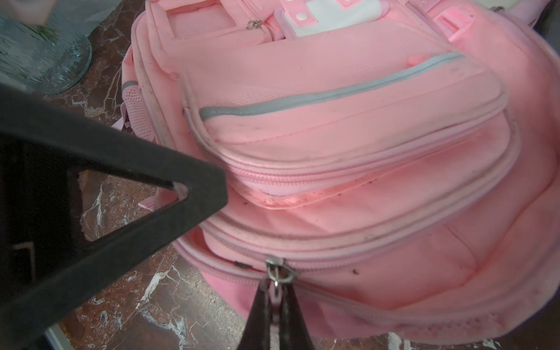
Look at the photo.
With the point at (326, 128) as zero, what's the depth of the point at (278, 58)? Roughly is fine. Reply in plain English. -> by 2 in
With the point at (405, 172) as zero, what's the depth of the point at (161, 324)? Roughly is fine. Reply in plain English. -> by 5 in
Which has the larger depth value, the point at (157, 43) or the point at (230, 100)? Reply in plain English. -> The point at (157, 43), it's more distant.
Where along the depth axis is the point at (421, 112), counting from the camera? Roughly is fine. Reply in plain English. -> Roughly 4 in.
